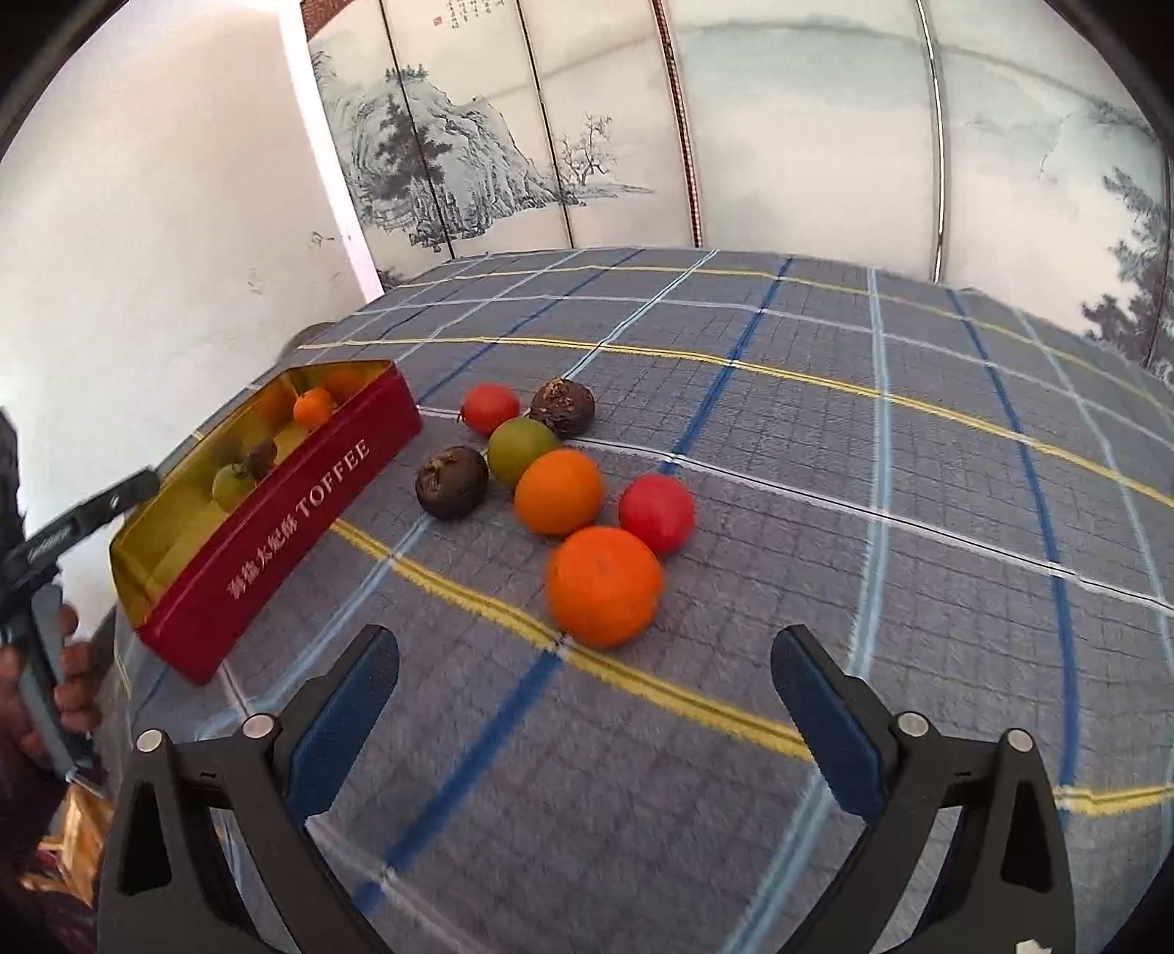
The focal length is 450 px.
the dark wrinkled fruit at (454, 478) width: 3.8 centimeters.
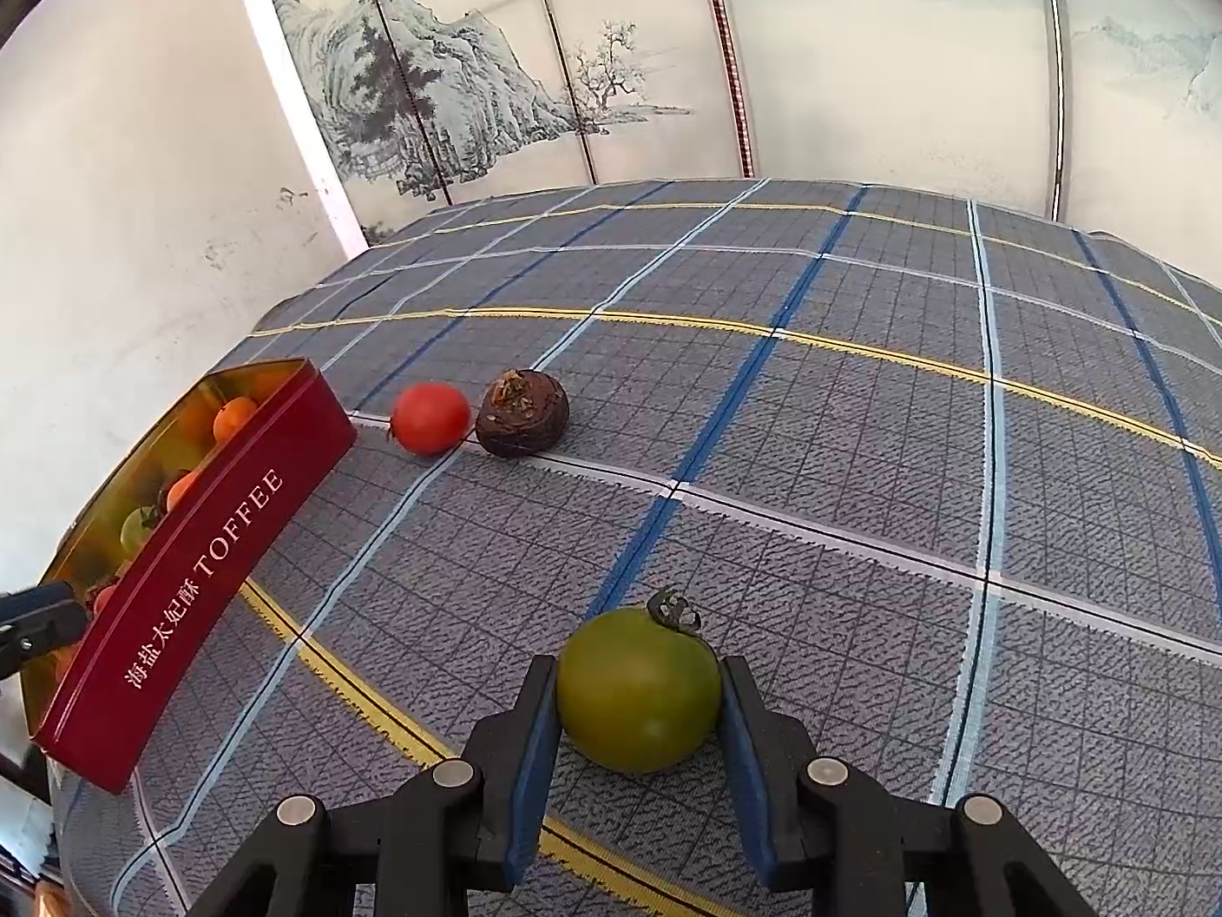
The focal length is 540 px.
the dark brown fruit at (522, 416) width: 3.5 centimeters.
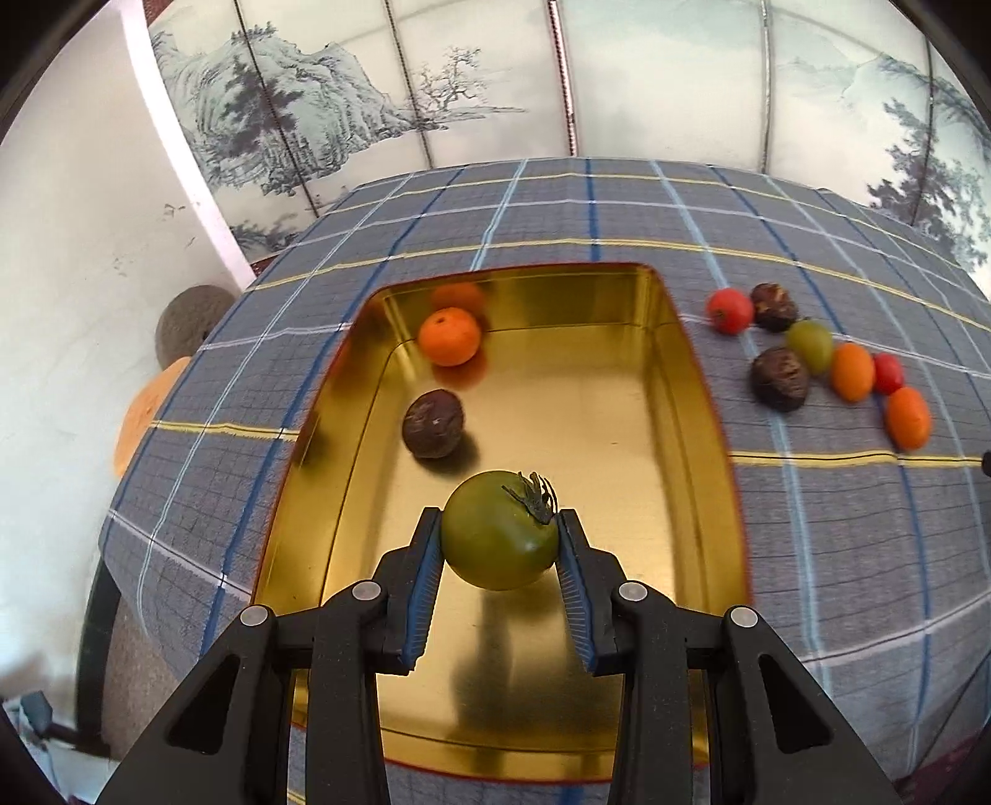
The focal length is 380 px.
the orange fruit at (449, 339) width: 3.7 centimeters.
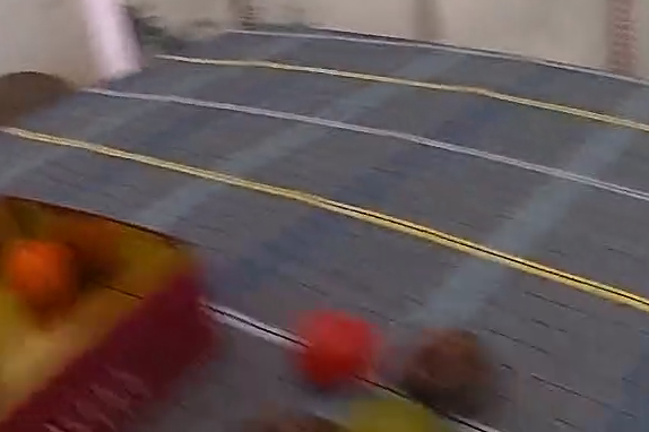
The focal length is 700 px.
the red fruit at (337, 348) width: 3.0 centimeters.
